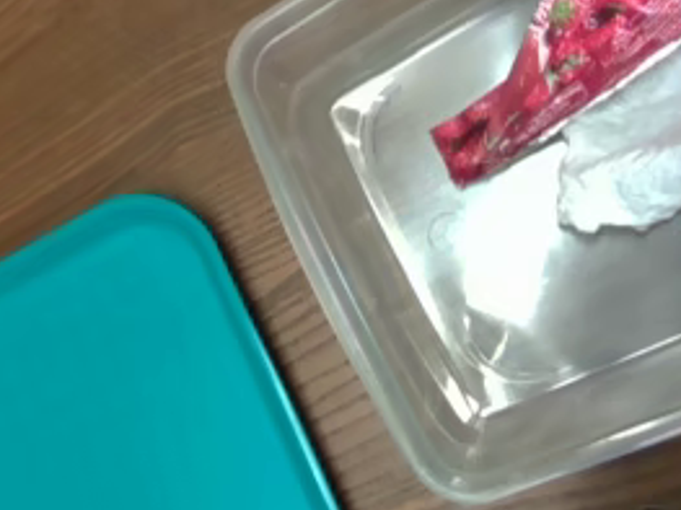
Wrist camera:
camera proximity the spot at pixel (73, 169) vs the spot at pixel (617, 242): spot at pixel (617, 242)
